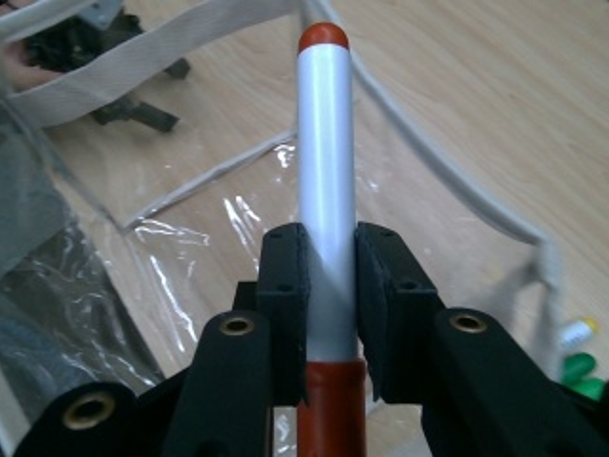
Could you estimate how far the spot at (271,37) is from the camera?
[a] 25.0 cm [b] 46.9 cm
[b] 46.9 cm
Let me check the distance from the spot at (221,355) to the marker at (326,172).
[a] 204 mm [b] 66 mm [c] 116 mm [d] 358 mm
[b] 66 mm
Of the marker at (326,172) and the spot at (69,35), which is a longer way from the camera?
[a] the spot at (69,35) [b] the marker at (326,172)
[a] the spot at (69,35)
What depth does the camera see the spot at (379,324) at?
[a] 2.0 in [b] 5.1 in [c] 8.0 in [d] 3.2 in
[d] 3.2 in
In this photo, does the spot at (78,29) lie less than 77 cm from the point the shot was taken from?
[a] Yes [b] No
[a] Yes
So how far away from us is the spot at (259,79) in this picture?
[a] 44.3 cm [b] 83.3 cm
[a] 44.3 cm
